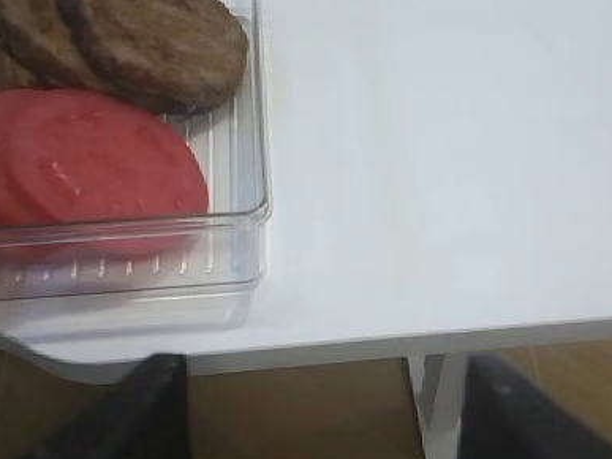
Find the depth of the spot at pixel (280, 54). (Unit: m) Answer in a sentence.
Along the camera's viewing axis, the spot at pixel (280, 54) is 0.409 m out.
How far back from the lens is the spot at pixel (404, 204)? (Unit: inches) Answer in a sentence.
Measured from the camera, the spot at pixel (404, 204) is 13.6 in away.
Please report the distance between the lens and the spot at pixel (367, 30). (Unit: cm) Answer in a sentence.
Looking through the camera, the spot at pixel (367, 30) is about 42.0 cm away.
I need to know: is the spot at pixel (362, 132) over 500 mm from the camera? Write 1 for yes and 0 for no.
0
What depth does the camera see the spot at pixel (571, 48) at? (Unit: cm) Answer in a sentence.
From the viewpoint of this photo, the spot at pixel (571, 48) is 40.9 cm away.
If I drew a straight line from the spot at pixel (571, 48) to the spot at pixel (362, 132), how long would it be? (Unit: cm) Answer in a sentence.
As the crow flies, the spot at pixel (571, 48) to the spot at pixel (362, 132) is 12.7 cm.
